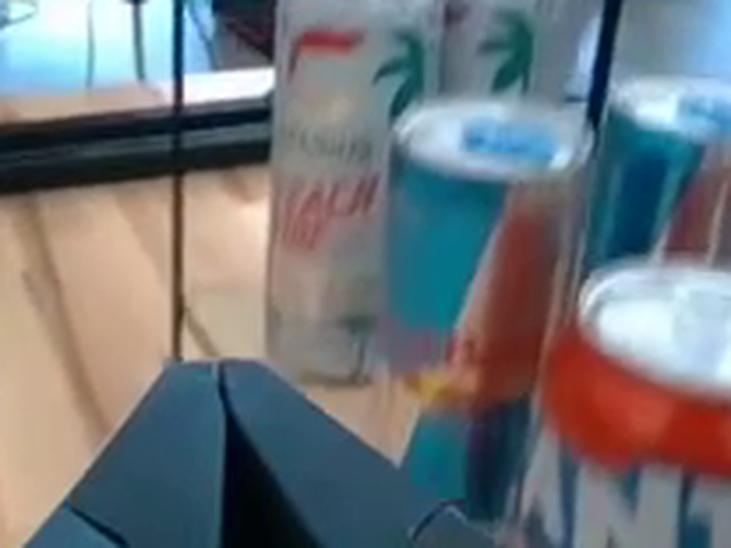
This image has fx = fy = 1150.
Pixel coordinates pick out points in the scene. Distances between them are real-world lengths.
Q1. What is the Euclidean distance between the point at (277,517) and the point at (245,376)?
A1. Close to 0.9 inches.

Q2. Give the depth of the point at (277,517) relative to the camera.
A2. About 3.2 inches.

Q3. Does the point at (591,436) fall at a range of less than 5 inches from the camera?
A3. Nope.

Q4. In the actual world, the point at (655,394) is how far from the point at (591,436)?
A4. Best guess: 0.7 inches.

